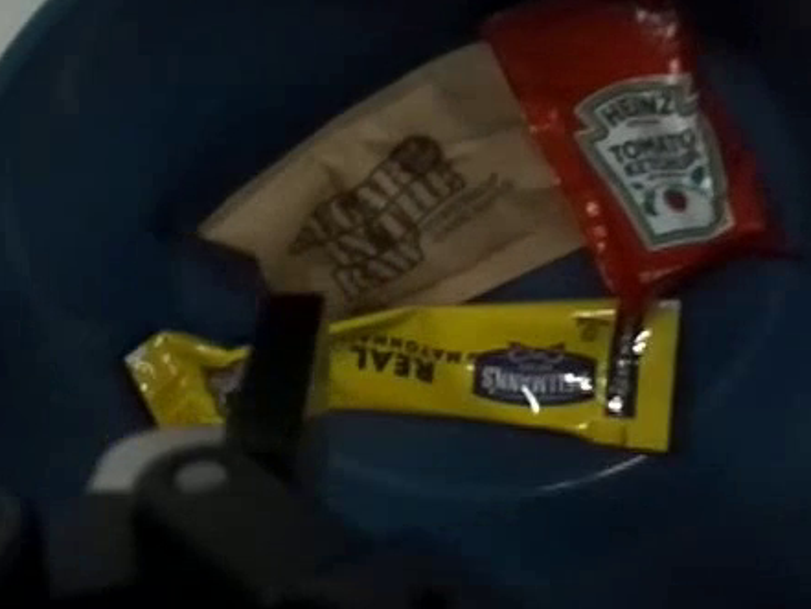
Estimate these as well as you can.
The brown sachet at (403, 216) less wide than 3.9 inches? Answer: Yes
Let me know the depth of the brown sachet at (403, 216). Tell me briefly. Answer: The brown sachet at (403, 216) lies at roughly 9.5 inches from the camera.
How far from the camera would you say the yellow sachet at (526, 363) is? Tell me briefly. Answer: The camera is separated from the yellow sachet at (526, 363) by 9.8 inches.
